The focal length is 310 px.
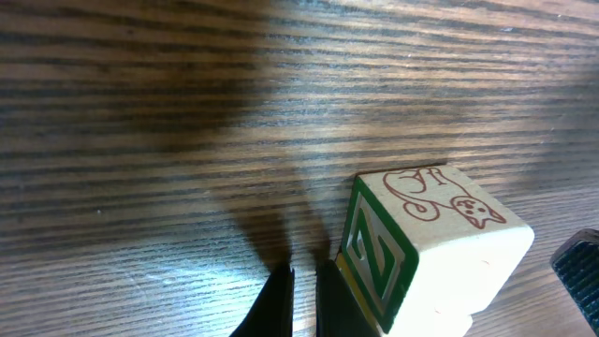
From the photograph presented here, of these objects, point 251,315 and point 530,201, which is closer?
point 251,315

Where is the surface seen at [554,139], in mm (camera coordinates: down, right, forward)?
(-10, 83, 98)

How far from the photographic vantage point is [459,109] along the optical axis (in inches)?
3.13

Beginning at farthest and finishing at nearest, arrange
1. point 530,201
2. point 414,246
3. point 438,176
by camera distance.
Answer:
point 530,201
point 438,176
point 414,246

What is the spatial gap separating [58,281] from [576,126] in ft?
0.513

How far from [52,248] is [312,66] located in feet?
0.232

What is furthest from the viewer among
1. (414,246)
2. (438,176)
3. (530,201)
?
(530,201)

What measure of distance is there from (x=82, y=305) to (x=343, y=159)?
0.079m

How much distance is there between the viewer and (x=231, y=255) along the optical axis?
8.5 centimetres

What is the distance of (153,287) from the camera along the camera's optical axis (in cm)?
8.4

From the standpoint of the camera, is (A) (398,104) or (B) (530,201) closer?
(A) (398,104)

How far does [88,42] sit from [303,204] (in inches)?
2.26

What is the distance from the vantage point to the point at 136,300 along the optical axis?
85 millimetres

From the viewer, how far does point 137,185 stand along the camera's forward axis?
2.59 inches

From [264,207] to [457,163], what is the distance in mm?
59

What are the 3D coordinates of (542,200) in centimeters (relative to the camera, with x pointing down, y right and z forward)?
(1.2, 9.4, 11.8)

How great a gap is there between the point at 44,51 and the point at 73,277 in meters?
0.055

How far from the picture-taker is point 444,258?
0.061 metres

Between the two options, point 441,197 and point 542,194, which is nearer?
point 441,197

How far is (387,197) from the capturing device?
7.3 cm

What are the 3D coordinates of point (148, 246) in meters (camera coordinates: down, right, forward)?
(0.019, -0.038, 0.076)

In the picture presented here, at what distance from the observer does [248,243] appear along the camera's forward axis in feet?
0.278

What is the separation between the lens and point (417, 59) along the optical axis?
68 millimetres
